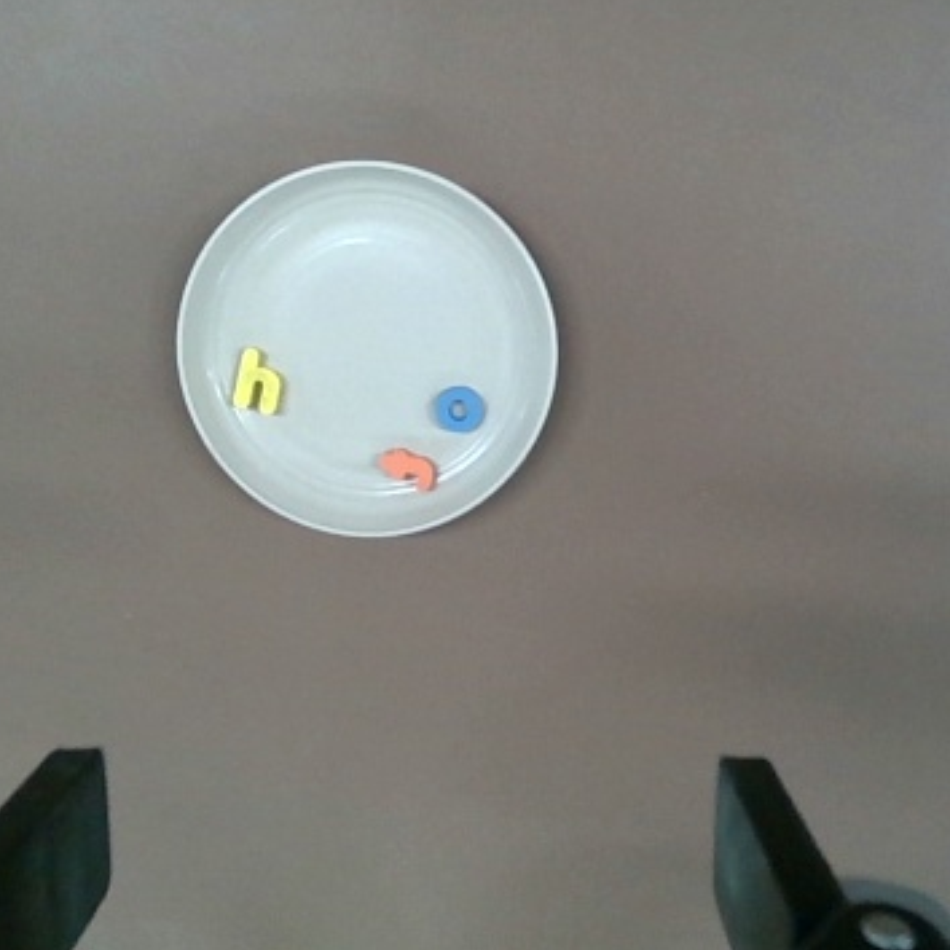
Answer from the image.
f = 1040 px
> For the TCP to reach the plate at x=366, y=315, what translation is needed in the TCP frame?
Left: 2.0 inches, then up: 2.3 inches, then forward: 15.9 inches
